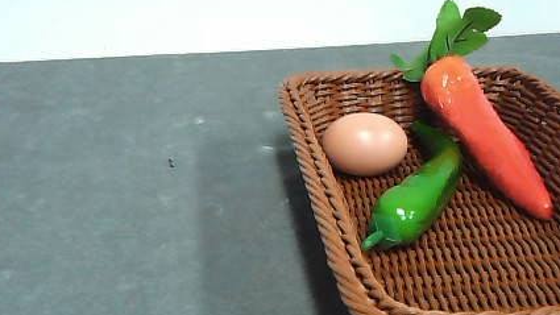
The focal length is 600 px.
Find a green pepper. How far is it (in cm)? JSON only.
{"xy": [405, 212], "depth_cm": 33.5}
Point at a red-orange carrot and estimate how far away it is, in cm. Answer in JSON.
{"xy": [451, 91], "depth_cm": 41.9}
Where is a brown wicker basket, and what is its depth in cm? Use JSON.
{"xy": [504, 298], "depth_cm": 31.8}
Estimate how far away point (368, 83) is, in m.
0.463
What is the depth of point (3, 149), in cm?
49.2
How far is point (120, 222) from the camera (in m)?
0.402
